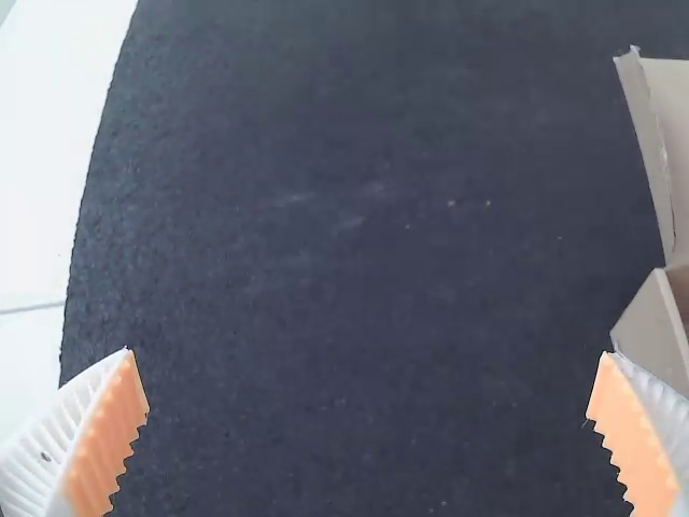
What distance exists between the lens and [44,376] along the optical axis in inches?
14.36

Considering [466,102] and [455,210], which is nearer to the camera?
[455,210]

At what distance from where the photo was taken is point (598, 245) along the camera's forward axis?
391 millimetres

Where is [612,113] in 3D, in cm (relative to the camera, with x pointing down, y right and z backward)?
(-13.3, 20.5, -45.4)

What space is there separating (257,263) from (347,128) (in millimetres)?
132

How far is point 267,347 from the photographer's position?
36.6cm

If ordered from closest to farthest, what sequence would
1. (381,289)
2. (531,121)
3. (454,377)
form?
(454,377)
(381,289)
(531,121)

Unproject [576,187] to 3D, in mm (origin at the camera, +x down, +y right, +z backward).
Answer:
(-60, 152, -415)

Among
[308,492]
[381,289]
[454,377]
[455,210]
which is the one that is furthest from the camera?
[455,210]

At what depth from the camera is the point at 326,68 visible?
1.604 feet

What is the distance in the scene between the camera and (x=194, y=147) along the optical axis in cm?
45.2

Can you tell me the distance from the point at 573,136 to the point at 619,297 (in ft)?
0.47

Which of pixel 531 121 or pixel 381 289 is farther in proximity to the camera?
pixel 531 121

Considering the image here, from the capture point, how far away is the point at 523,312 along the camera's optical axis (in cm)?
36.9

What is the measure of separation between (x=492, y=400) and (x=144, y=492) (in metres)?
0.22

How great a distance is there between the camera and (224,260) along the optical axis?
398mm

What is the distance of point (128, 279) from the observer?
0.39m

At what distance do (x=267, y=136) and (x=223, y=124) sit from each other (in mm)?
43

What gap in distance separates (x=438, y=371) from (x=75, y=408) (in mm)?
272

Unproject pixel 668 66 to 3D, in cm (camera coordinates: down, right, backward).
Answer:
(-12.4, 18.1, -30.0)

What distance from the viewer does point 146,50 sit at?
1.730ft

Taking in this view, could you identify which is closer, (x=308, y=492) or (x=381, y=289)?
(x=308, y=492)

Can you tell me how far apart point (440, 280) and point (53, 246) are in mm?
307
